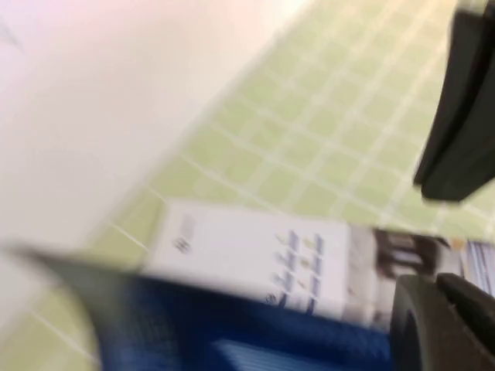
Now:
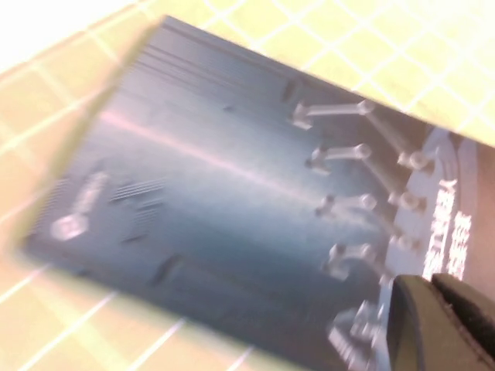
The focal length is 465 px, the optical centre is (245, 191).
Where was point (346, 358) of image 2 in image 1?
out of view
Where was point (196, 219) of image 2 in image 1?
out of view
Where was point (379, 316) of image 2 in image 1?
out of view
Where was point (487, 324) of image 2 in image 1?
on the gripper
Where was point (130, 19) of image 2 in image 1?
[131, 208]
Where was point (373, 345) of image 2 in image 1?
out of view
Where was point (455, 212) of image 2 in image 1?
hidden
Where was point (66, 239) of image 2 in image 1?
out of view
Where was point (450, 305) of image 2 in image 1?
on the gripper
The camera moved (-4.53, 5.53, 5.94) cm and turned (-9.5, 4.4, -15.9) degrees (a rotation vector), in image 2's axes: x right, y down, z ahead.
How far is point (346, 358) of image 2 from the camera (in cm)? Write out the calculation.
Same point in image 1: out of view, so can't triangulate
Depth by eye ≈ 30.9 cm
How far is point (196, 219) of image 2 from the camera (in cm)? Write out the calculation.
Same point in image 1: out of view, so can't triangulate
Depth by eye ≈ 34.5 cm
